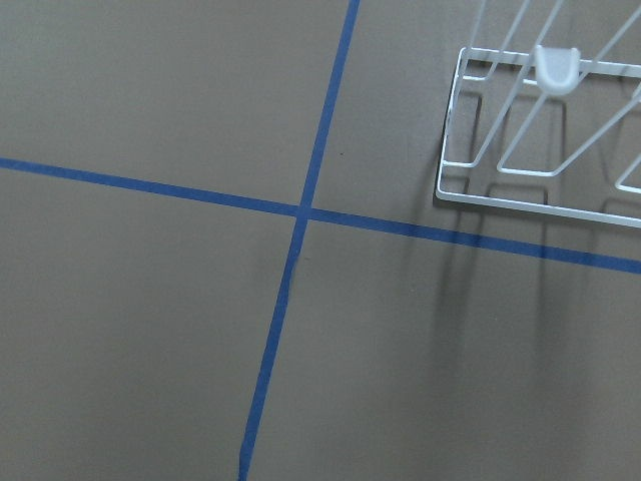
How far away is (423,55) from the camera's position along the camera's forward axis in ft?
1.338

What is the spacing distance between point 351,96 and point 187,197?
169 mm

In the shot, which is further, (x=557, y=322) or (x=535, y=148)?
(x=535, y=148)

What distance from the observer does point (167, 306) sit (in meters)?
0.384

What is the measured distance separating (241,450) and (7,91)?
41.6 centimetres

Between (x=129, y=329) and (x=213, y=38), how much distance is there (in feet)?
0.916

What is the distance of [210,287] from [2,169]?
0.245m

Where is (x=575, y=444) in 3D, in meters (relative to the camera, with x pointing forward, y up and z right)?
(0.319, -0.142, 0.175)

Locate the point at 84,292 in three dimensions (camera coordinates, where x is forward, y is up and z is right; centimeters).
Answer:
(39.8, -4.6, -20.4)

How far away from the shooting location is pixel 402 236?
371mm

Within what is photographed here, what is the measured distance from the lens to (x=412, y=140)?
0.390 m

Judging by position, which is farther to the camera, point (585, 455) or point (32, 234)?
point (32, 234)

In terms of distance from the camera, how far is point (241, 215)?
39.5cm

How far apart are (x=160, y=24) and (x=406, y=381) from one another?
403 mm

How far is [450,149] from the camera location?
0.379 metres

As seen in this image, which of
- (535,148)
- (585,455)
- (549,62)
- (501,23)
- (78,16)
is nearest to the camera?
(549,62)

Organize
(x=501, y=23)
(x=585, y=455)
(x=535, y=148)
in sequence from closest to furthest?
(x=585, y=455)
(x=535, y=148)
(x=501, y=23)

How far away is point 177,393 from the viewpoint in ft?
1.199

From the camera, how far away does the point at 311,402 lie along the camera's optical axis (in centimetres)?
35.0

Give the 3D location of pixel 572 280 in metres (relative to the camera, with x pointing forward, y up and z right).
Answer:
(0.345, -0.031, 0.187)

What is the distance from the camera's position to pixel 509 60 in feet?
1.277

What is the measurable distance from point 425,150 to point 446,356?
166 millimetres

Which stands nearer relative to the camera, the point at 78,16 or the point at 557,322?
the point at 557,322
